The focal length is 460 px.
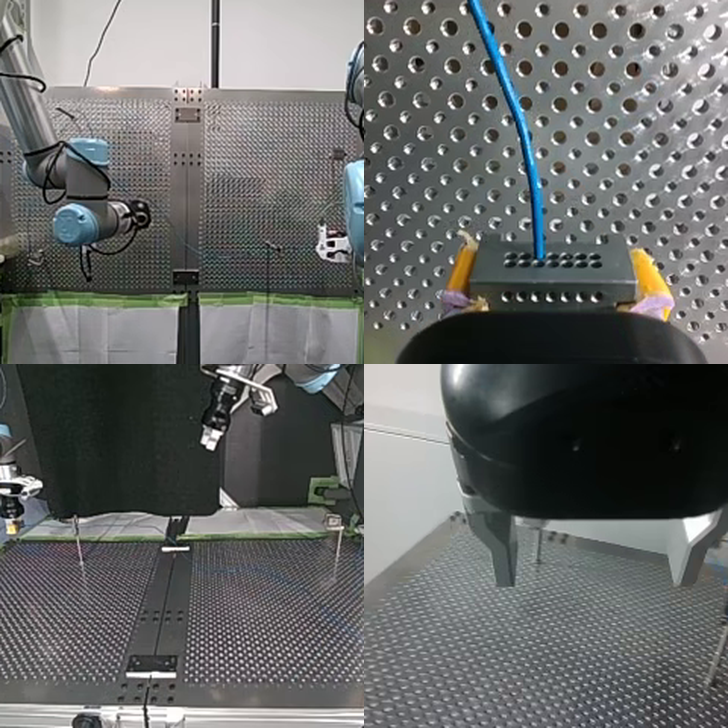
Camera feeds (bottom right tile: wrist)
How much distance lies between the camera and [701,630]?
0.795 m

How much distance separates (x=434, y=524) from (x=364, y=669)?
45.38 inches

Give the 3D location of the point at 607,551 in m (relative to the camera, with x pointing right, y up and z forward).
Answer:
(0.138, -0.012, 1.027)

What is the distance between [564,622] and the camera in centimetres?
77.6

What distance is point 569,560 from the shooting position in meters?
0.972

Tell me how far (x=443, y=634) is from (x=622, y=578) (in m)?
0.385

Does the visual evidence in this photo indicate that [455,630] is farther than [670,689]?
Yes

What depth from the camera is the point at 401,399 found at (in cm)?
182.2

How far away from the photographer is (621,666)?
68.9 cm

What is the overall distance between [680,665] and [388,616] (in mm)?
467

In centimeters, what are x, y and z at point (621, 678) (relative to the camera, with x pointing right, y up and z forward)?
(11.0, -19.4, 66.6)

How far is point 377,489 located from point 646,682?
1.398 meters

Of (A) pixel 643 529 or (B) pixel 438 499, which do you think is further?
(B) pixel 438 499

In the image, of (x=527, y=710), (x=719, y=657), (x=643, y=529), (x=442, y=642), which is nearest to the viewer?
(x=527, y=710)

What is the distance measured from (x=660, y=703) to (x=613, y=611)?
21.6 centimetres

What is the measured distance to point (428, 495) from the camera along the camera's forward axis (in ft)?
5.567

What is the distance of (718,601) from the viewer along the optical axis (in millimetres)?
882

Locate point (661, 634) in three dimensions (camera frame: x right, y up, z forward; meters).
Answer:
(0.197, -0.150, 0.772)

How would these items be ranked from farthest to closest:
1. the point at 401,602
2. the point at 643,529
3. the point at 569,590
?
the point at 643,529
the point at 569,590
the point at 401,602

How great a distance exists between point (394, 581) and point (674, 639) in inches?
19.66

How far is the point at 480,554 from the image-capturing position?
0.959 metres

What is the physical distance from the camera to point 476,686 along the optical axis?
0.626 m

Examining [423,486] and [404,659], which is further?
[423,486]
